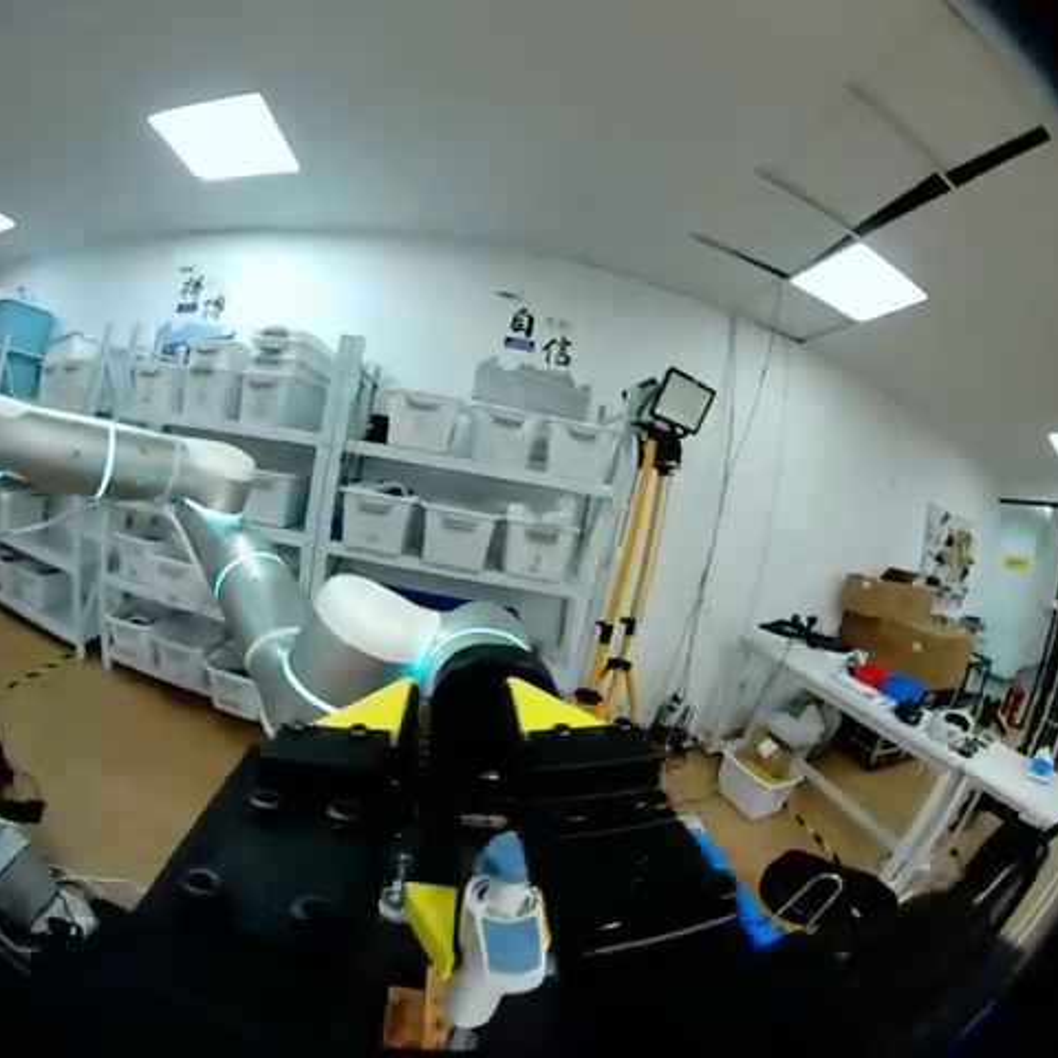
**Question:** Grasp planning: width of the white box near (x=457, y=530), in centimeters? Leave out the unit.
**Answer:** 25.7

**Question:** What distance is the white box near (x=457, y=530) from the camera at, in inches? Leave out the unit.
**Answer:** 68.6

